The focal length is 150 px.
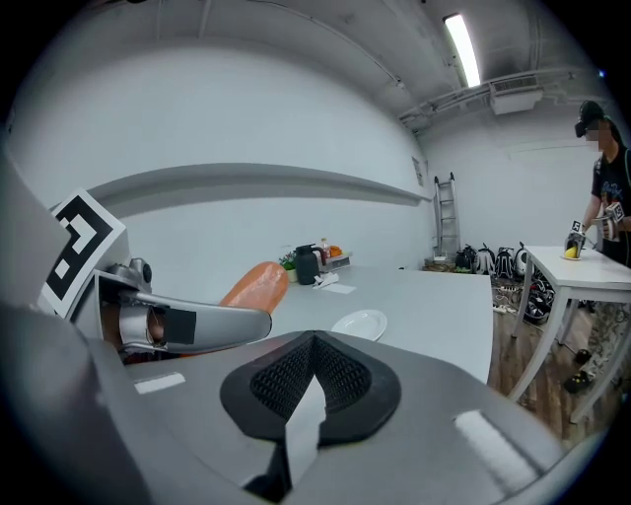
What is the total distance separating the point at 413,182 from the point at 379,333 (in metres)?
2.394

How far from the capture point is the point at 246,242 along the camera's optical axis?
2.827 ft

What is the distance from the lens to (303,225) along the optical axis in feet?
3.489

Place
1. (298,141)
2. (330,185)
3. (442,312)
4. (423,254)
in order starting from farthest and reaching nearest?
1. (423,254)
2. (330,185)
3. (298,141)
4. (442,312)

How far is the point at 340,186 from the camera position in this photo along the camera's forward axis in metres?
1.268

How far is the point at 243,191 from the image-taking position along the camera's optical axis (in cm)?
84.6

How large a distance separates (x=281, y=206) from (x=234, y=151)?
17.77 inches

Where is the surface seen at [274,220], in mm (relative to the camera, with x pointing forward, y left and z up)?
(953, 273, 220)

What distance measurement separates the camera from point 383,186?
1481mm

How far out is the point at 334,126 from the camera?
1067 mm

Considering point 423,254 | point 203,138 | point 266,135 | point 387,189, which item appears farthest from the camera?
point 423,254

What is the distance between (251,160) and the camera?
0.729 m

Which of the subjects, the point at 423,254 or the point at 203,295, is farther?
the point at 423,254

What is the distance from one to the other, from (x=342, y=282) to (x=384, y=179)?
128.2 cm

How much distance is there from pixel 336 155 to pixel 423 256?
2.204 meters

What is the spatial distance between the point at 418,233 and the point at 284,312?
2.468 meters

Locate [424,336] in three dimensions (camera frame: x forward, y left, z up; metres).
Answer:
(0.266, -0.244, -0.188)

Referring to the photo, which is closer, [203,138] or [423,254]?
[203,138]

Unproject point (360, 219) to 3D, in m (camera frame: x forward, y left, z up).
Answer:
(1.388, -0.430, 0.331)

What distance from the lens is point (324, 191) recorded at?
1172 mm

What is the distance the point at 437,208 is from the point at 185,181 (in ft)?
11.586

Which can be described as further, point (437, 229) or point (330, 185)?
point (437, 229)

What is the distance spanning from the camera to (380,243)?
1.551 meters
